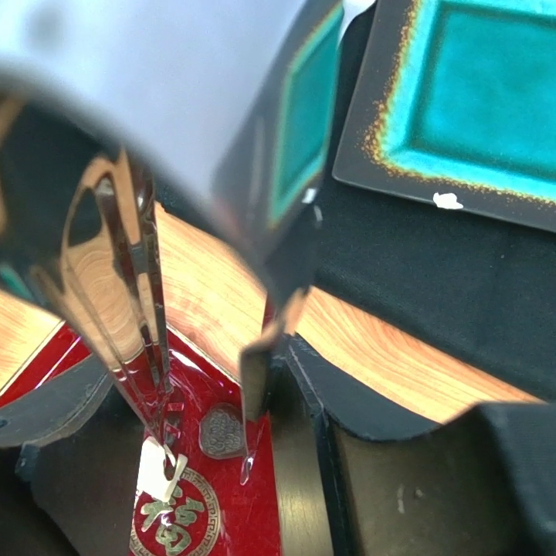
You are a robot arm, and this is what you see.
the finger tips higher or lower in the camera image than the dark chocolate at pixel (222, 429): higher
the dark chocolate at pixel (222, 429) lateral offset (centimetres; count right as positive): +1.0
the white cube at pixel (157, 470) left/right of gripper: left
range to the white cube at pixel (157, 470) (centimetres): 27.3
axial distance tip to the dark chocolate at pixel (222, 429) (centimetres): 2.7
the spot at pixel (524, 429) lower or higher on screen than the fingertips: lower
